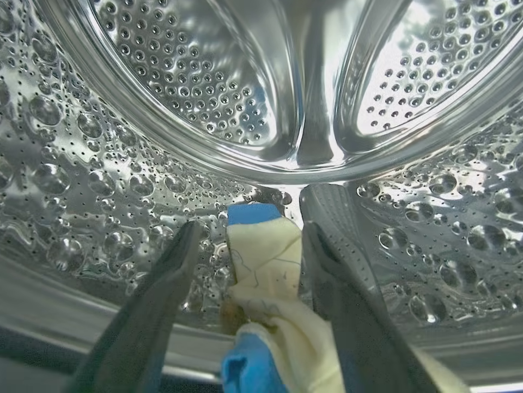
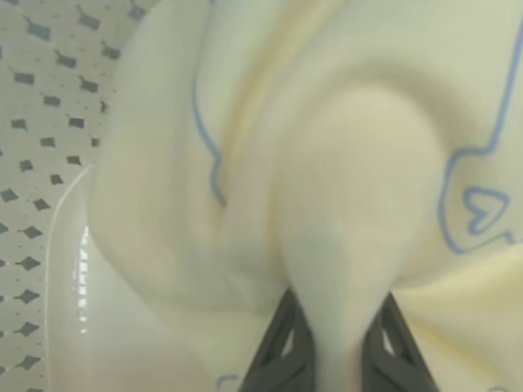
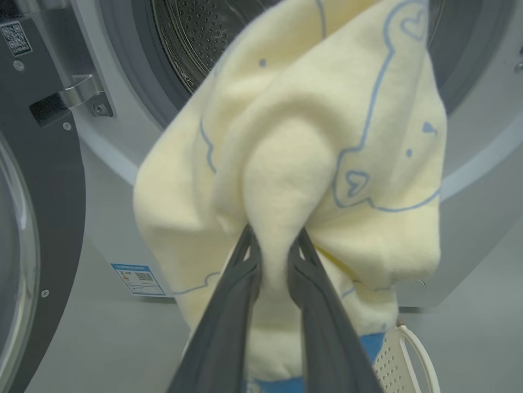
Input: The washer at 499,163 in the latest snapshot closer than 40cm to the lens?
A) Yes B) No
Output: A)
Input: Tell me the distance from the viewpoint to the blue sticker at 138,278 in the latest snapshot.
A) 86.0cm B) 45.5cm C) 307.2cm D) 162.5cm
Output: B)
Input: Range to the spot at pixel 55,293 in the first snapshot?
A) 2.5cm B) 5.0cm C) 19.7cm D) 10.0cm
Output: D)
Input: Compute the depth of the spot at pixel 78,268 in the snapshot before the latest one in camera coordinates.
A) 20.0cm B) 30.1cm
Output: A)
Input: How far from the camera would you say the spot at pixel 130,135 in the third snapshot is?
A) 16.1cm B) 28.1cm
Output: B)
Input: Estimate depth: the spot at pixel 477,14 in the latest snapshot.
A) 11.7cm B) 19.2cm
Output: B)
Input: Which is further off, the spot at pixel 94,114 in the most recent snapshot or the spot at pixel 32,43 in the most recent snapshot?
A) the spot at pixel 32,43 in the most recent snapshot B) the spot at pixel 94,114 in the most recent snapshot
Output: B)
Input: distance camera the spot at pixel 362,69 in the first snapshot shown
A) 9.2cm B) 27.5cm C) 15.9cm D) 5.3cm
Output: B)
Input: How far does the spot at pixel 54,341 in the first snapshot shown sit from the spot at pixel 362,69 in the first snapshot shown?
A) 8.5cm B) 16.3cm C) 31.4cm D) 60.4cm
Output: C)
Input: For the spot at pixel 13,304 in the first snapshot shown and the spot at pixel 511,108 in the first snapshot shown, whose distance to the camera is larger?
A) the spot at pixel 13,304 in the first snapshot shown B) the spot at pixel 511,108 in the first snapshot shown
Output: B)
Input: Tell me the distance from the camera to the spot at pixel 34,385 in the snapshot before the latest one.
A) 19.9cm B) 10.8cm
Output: A)
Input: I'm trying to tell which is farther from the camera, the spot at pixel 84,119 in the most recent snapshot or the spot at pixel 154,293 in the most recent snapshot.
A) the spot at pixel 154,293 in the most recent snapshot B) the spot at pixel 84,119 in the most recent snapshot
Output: A)
